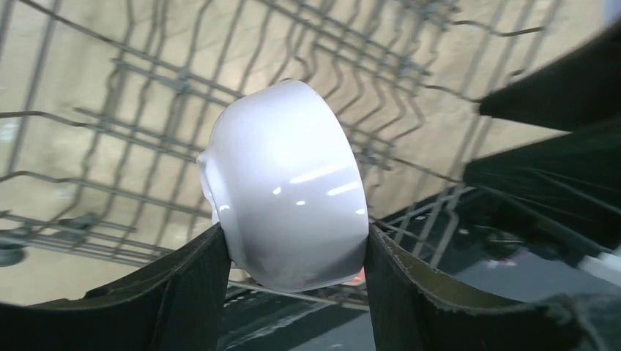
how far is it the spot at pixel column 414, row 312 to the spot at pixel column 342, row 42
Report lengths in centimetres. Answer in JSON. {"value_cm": 34.6}
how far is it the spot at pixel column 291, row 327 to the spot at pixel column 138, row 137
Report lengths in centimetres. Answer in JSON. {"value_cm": 31.1}
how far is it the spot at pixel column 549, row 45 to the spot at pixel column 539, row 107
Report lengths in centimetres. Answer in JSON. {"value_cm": 33.6}
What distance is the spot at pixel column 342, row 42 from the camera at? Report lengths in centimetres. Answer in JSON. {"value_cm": 36.5}
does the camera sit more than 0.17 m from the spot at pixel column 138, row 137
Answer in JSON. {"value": true}
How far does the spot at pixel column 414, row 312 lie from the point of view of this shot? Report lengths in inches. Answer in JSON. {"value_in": 3.0}
